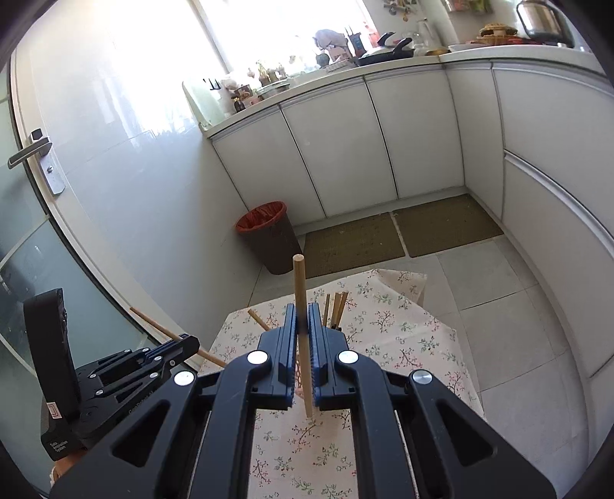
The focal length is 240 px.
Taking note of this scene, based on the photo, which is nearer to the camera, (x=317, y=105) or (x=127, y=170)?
(x=127, y=170)

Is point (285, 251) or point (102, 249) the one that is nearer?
point (102, 249)

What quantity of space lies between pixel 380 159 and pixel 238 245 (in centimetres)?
80.5

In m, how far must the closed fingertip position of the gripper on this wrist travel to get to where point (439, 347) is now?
0.386

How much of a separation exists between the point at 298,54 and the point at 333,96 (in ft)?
2.384

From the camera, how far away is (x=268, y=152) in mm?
1068

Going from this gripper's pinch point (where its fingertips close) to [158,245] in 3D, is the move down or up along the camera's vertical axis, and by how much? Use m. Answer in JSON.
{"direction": "up", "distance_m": 0.062}

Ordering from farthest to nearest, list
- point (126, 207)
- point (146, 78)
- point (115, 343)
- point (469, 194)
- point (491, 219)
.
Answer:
point (469, 194) > point (491, 219) > point (146, 78) > point (126, 207) > point (115, 343)

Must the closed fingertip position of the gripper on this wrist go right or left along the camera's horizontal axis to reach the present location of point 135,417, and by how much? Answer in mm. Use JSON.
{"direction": "left", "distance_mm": 49}

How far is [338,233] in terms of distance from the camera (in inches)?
49.98

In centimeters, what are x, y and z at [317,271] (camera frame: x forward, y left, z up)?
(110.0, -6.7, -8.1)

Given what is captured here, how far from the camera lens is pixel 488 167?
708 millimetres

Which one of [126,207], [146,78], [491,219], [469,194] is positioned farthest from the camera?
[469,194]

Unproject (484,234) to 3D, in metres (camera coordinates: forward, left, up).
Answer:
(0.830, -0.812, 0.087)

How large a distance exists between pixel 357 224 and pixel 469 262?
640mm

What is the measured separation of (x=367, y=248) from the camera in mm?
1084

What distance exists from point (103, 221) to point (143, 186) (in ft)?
0.682

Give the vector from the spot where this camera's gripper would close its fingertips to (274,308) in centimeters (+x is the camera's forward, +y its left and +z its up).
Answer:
(50.2, 7.9, -11.1)

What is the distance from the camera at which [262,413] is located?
405 millimetres

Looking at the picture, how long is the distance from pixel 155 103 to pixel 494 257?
151.5cm

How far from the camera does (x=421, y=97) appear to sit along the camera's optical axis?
0.791 meters

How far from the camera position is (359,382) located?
0.213ft

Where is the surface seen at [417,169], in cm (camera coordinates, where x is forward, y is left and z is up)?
(102.3, -56.9, 41.9)

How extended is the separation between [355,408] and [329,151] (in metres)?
1.110

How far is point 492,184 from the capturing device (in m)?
0.714

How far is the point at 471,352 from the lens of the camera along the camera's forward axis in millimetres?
531
